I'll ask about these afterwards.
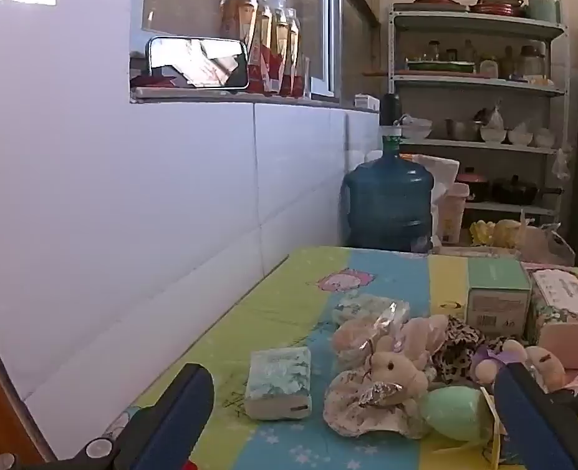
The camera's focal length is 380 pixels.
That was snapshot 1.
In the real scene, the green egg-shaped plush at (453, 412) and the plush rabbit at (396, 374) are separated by 5.1 cm, point to point.
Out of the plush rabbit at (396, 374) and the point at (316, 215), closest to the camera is the plush rabbit at (396, 374).
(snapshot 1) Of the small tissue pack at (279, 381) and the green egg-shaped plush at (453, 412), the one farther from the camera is the small tissue pack.
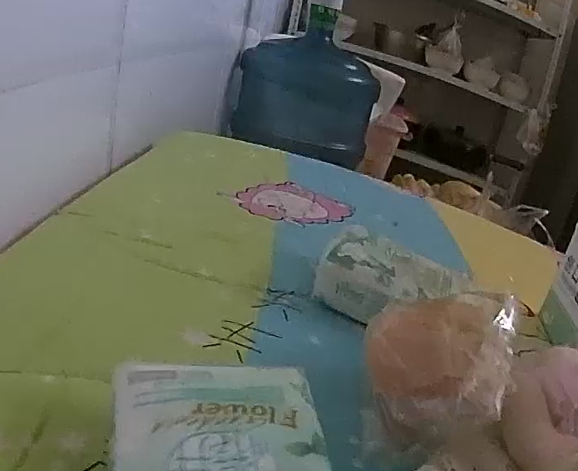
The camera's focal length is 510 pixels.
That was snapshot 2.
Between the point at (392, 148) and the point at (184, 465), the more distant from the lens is the point at (392, 148).
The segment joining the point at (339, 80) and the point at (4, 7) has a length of 75.6 cm.
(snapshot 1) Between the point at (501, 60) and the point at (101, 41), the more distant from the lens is the point at (501, 60).
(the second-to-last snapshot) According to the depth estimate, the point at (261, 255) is 60.6 cm from the camera.
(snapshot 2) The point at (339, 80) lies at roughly 89.0 cm from the camera.
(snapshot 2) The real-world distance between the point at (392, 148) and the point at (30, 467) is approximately 137.7 cm.
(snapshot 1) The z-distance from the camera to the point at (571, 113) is 175.5 cm.
